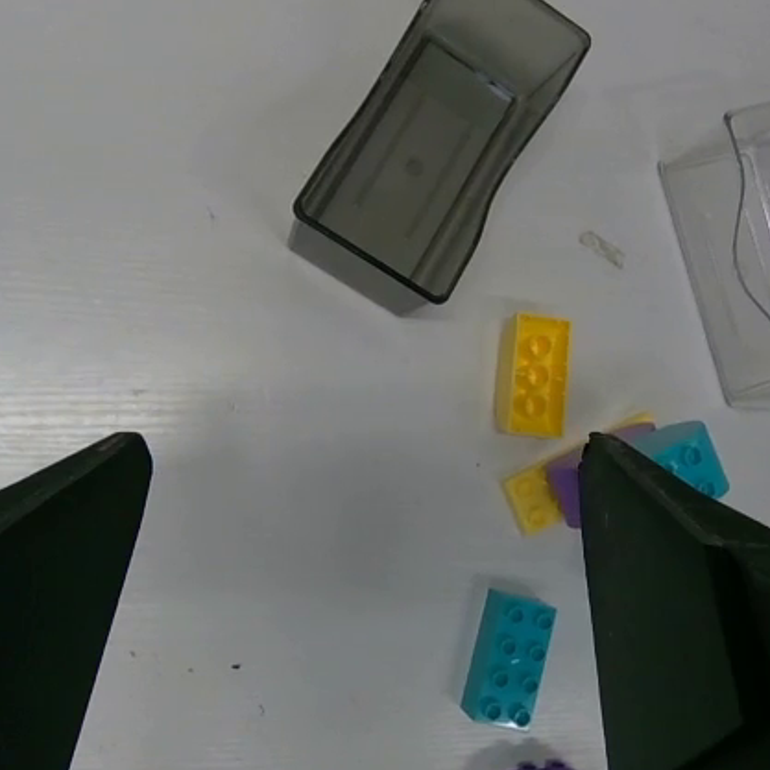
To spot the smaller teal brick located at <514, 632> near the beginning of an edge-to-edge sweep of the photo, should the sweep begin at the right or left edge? Right
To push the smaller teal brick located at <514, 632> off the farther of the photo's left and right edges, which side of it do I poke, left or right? Right
